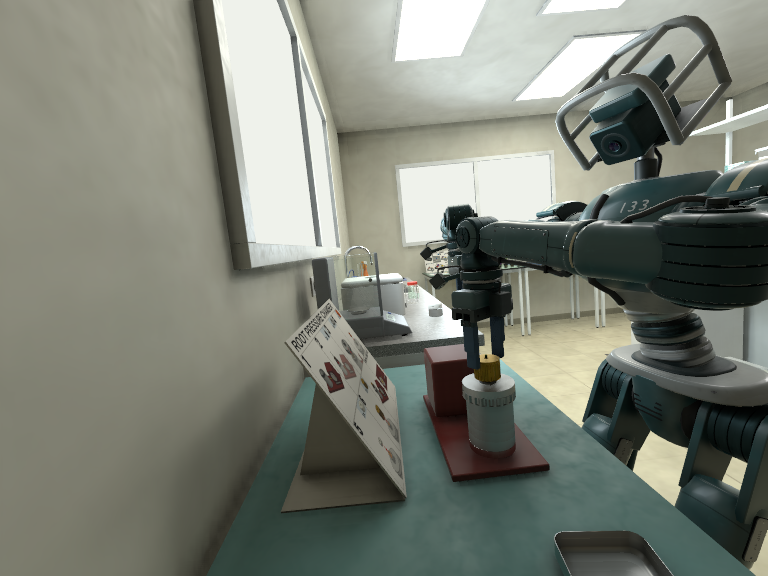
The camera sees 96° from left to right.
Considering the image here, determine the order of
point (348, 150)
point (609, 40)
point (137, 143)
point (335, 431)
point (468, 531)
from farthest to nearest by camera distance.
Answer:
point (348, 150) > point (609, 40) > point (335, 431) > point (468, 531) > point (137, 143)

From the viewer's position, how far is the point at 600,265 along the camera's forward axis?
360mm

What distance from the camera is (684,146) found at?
181.43 inches

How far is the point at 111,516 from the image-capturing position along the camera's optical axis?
1.060 ft

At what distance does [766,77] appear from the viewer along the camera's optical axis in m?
4.011

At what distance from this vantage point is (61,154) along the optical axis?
310mm

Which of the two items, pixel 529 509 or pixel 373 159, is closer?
pixel 529 509

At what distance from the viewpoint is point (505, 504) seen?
0.496m

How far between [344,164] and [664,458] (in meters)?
4.149

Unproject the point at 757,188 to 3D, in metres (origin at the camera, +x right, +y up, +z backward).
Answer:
(0.481, 0.128, -0.443)

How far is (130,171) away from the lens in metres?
0.400

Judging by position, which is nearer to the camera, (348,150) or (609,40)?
(609,40)

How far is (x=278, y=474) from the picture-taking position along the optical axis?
0.618 m

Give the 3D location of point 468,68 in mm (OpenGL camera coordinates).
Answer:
(759, 1972, -3089)

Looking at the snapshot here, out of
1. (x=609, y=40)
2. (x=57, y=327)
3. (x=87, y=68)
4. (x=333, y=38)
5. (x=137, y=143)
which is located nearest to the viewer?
(x=57, y=327)

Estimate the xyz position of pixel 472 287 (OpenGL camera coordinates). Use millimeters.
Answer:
(145, 1, -564)

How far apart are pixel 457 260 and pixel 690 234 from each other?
0.498m

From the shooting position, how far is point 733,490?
2.070 ft

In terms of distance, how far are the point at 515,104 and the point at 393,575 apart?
4688mm

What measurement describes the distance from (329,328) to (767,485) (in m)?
0.823

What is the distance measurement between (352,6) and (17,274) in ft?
8.485

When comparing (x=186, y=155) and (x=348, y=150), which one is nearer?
(x=186, y=155)

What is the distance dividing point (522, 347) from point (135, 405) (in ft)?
12.744
